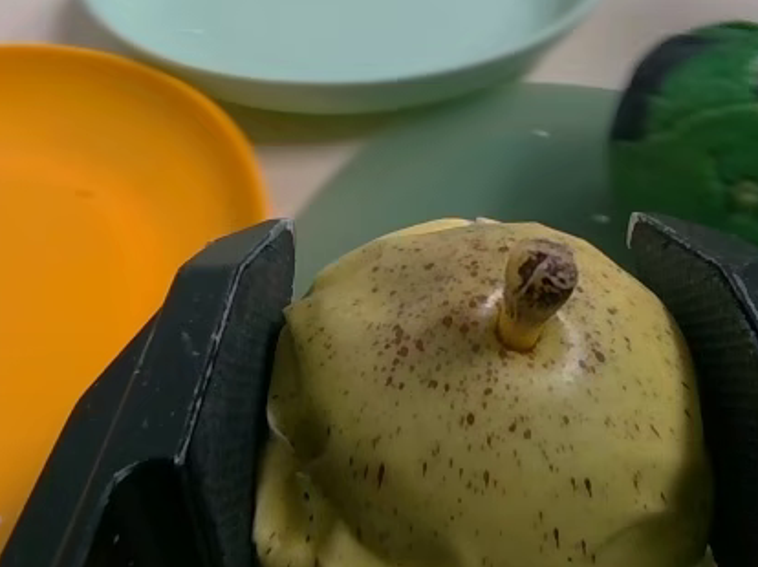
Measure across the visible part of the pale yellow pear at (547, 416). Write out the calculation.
Physical size ~ 4.5 cm
Endpoints: (268, 416), (700, 416)
Size in the image = 700 - 268 = 432 px
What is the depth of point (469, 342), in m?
0.071
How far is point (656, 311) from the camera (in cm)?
8.1
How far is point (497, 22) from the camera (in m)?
0.260
